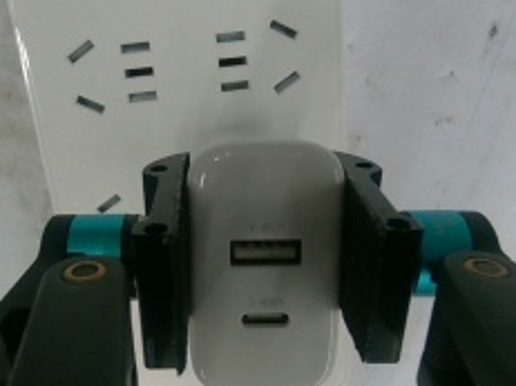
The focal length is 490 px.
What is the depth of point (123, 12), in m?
0.125
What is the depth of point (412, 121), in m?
0.170
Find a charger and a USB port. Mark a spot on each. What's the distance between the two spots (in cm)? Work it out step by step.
Charger: pixel (266, 184), depth ≈ 9.1 cm
USB port: pixel (249, 251), depth ≈ 8.9 cm
Difference across the image ≈ 1.3 cm
Depth difference = 9.1 - 8.9 = 0.2 cm
Distance = √(difference across the image² + depth difference²) = √(1.3² + 0.2²) = 1.3 cm
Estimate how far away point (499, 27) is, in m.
0.162
